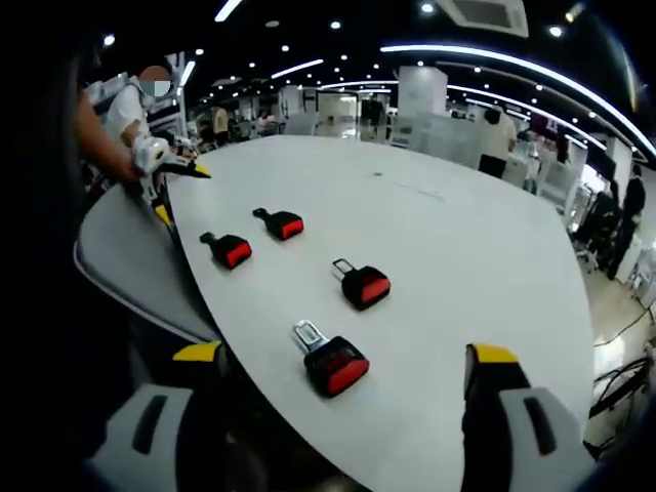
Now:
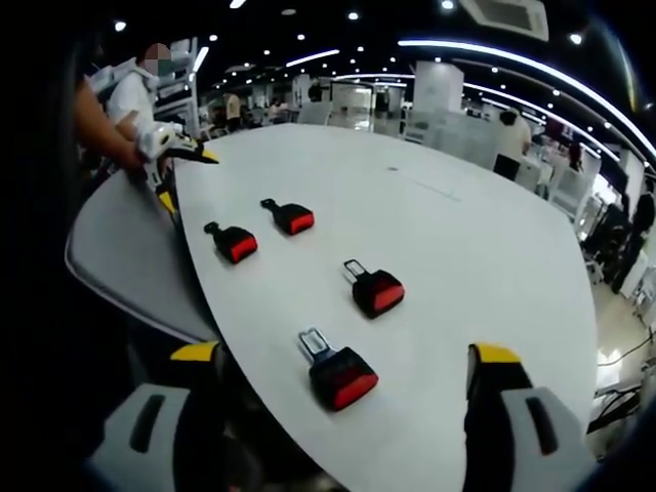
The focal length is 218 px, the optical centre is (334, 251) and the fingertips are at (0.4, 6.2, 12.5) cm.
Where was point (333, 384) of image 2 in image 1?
[326, 370]
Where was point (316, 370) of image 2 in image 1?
[310, 359]
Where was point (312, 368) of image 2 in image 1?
[306, 358]
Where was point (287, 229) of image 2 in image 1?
[279, 234]
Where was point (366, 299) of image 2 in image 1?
[355, 293]
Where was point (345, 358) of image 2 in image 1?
[337, 346]
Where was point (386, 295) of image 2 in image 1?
[373, 288]
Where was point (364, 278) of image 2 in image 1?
[352, 274]
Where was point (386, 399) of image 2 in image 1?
[378, 382]
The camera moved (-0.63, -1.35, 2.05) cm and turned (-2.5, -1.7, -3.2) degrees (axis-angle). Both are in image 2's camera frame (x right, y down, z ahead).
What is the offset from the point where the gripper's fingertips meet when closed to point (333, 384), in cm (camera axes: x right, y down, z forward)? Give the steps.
In image 1: (326, 370)
Lens distortion: too large to triangulate
Depth by eye ≈ 15.6 cm
Right of the camera ≈ -0.1 cm
Down from the camera ≈ 11.0 cm
Offset = (right, down, depth) - fingertips = (-0.1, 11.0, 15.6) - (0.4, 6.2, 12.5) = (-0.5, 4.8, 3.1) cm
Between the fingers? no
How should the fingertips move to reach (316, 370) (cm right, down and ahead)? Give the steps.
In image 1: (310, 359)
Lens distortion: too large to triangulate
Depth by eye ≈ 16.9 cm
Right of the camera ≈ -1.6 cm
Down from the camera ≈ 10.4 cm
Offset = (right, down, depth) - fingertips = (-1.6, 10.4, 16.9) - (0.4, 6.2, 12.5) = (-2.0, 4.2, 4.4) cm
Between the fingers? no
